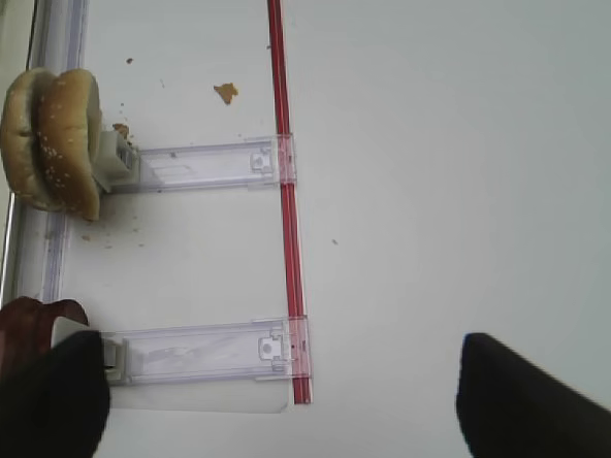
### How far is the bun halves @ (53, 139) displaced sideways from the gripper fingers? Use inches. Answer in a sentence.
Taken left-right from the claw, the bun halves @ (53, 139) is located 4.9 inches left.

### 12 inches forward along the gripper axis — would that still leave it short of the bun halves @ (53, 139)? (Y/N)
N

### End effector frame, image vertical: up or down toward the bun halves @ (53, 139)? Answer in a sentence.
In my own camera frame, to point at the bun halves @ (53, 139) I have to go up.

